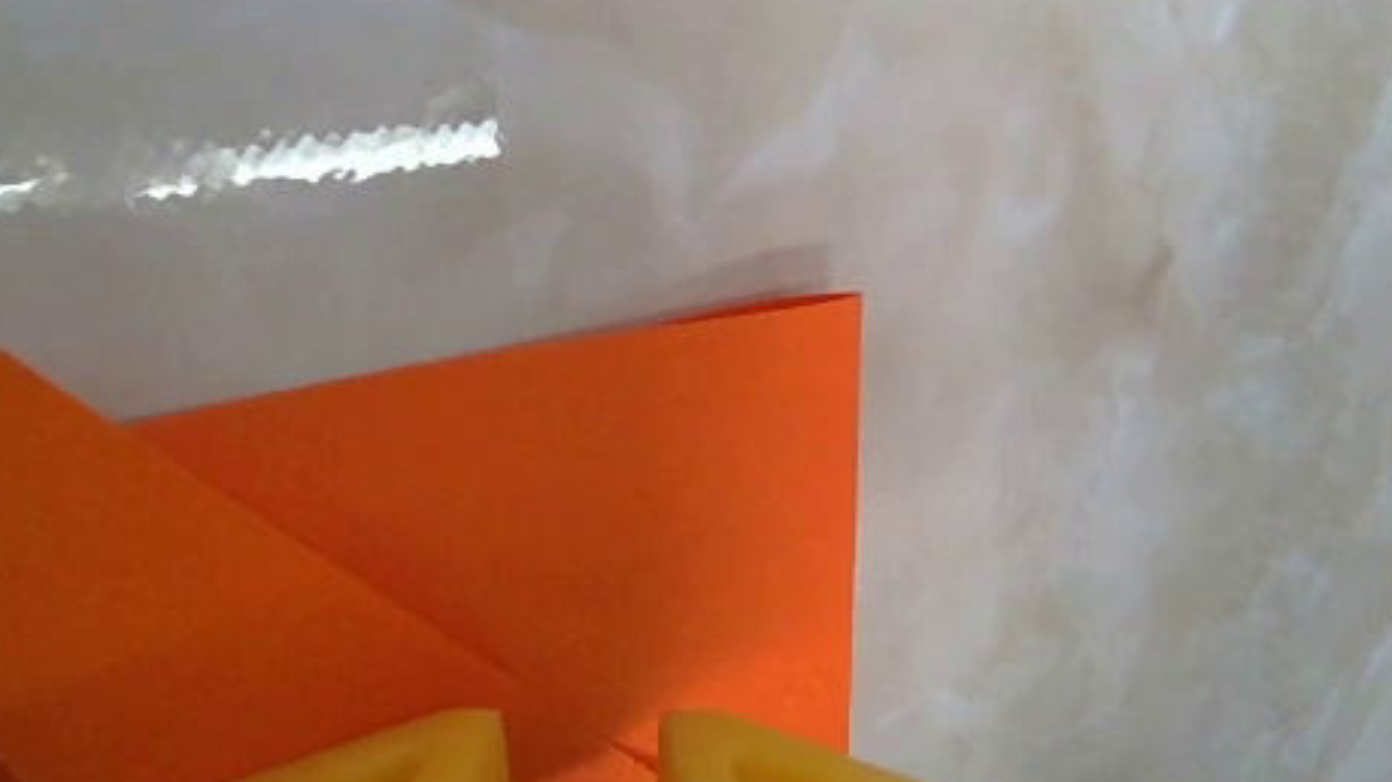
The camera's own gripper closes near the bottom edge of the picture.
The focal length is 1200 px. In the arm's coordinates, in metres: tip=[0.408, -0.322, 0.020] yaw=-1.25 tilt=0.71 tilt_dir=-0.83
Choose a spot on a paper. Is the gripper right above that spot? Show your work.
Paper: at (529, 504)
Going straight down, the gripper lands at: (563, 755)
Gap right in the image ≈ -0.003 m
Gap up in the image ≈ 0.021 m
Image right, in the arm's axes = (cos(yaw), sin(yaw)) = (cos(-1.25), sin(-1.25)) = (0.315, -0.949)
Image up, in the arm's axes = (-sin(yaw), cos(yaw)) = (0.949, 0.315)
Move = gap right × image right + gap up × image up = -0.003 × (0.315, -0.949) + 0.021 × (0.949, 0.315) = (0.019, 0.009) m
Target = tip + move = (0.408, -0.322) + (0.019, 0.009) = (0.427, -0.313) m
Length of the move = √(0.019² + 0.009²) = 0.021 m
Lined up (within 0.02 m)? 0.021 ≥ 0.02, so no
